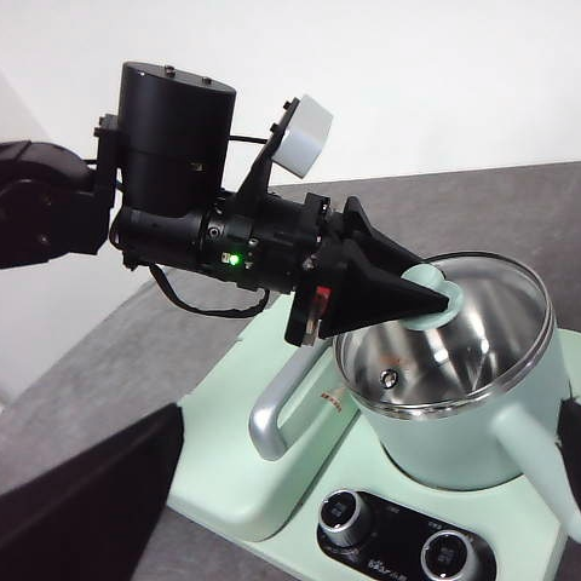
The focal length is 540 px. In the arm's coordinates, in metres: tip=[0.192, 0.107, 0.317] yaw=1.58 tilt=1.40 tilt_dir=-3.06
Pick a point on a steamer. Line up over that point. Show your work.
Steamer: at (458, 437)
Where the gripper would land: below the image
Gap right in the image ≈ -0.016 m
Gap up in the image ≈ 0.153 m
Image right, in the arm's axes = (cos(yaw), sin(yaw)) = (cos(1.58), sin(1.58)) = (-0.009, 1.000)
Image up, in the arm's axes = (-sin(yaw), cos(yaw)) = (-1.000, -0.009)
Move = gap right × image right + gap up × image up = -0.016 × (-0.009, 1.000) + 0.153 × (-1.000, -0.009) = (-0.153, -0.017) m
Target = tip + move = (0.192, 0.107) + (-0.153, -0.017) = (0.039, 0.090) m
Length of the move = √((-0.153)² + (-0.017)²) = 0.154 m
Lined up before moving (within 0.02 m)? 0.154 ≥ 0.02, so no
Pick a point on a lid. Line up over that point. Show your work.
Lid: at (482, 304)
Where the gripper would land: below the image
Gap right in the image ≈ 0.025 m
Gap up in the image ≈ 0.223 m
Image right, in the arm's axes = (cos(yaw), sin(yaw)) = (cos(1.58), sin(1.58)) = (-0.009, 1.000)
Image up, in the arm's axes = (-sin(yaw), cos(yaw)) = (-1.000, -0.009)
Move = gap right × image right + gap up × image up = 0.025 × (-0.009, 1.000) + 0.223 × (-1.000, -0.009) = (-0.223, 0.023) m
Target = tip + move = (0.192, 0.107) + (-0.223, 0.023) = (-0.031, 0.130) m
Length of the move = √((-0.223)² + 0.023²) = 0.224 m
Lined up before moving (within 0.02 m)? 0.224 ≥ 0.02, so no
